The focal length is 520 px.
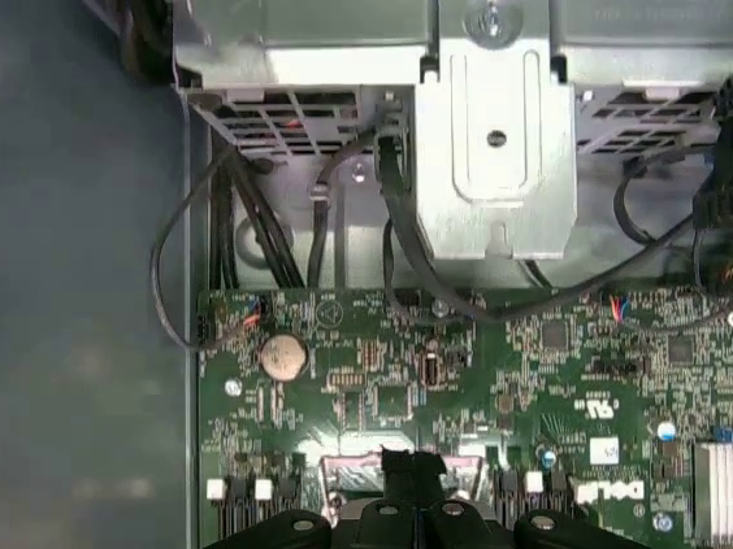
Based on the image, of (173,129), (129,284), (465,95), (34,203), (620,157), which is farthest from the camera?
(620,157)

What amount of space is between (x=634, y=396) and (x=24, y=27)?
0.262 meters

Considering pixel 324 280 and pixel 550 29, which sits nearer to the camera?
pixel 550 29

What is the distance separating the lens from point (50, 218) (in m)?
0.141

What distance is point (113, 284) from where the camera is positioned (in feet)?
0.566

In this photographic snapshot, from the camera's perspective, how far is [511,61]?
156 mm

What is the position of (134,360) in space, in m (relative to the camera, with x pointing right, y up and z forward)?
(-0.083, -0.031, 0.185)

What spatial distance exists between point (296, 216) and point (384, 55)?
0.113 meters

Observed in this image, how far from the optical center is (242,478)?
23.7cm

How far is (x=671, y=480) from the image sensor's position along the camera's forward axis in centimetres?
23.1

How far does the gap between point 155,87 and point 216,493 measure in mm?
170

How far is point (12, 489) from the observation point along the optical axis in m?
0.124

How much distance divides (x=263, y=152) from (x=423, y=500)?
17.2 centimetres

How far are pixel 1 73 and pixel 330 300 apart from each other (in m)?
0.147

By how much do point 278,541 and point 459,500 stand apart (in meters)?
0.041

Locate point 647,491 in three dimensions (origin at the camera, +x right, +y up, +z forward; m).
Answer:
(0.130, -0.101, 0.232)

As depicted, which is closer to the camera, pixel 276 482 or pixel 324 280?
pixel 276 482

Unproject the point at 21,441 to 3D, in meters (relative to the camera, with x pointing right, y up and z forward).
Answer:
(-0.085, -0.041, 0.127)

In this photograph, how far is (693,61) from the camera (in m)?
0.157

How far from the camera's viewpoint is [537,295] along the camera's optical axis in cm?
23.4

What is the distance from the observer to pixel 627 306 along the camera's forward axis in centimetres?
23.4

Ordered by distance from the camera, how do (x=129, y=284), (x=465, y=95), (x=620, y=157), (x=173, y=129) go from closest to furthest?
(x=465, y=95)
(x=129, y=284)
(x=173, y=129)
(x=620, y=157)

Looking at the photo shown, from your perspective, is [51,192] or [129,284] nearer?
[51,192]
